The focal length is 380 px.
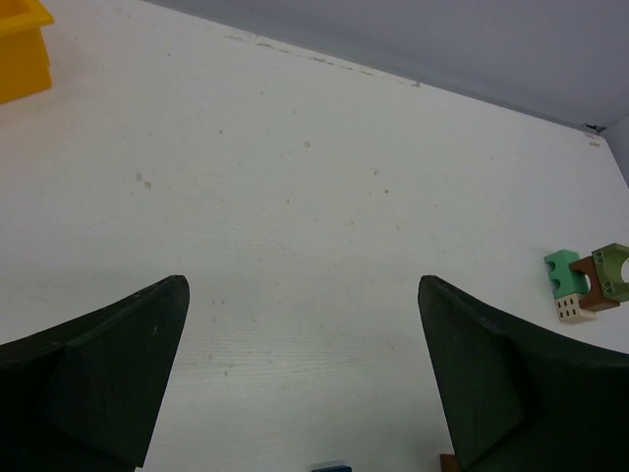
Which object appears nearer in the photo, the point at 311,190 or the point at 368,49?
the point at 311,190

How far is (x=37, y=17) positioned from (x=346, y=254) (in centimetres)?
32.7

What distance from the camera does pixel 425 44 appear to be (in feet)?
1.900

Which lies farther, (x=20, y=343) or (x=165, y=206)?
(x=165, y=206)

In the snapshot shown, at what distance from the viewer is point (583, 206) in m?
0.624

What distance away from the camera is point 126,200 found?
33.6 cm

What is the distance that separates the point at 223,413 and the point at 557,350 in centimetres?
27.9

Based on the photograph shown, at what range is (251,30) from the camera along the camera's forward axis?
49.4 centimetres

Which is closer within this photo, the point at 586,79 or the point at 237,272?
the point at 237,272

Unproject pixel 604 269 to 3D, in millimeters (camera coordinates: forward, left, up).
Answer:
(449, -337, -37)

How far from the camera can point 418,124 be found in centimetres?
53.8

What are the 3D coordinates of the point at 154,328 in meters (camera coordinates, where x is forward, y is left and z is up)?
(0.119, 0.052, -0.028)

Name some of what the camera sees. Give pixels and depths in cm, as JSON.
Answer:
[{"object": "olive arch", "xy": [613, 265], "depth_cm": 45.3}, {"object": "green block", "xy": [561, 272], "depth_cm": 49.8}]

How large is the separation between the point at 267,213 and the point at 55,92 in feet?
0.739

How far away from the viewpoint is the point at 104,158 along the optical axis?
0.344m

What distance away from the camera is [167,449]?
274 mm

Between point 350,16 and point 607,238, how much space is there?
1.746 ft

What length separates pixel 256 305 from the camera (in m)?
0.342
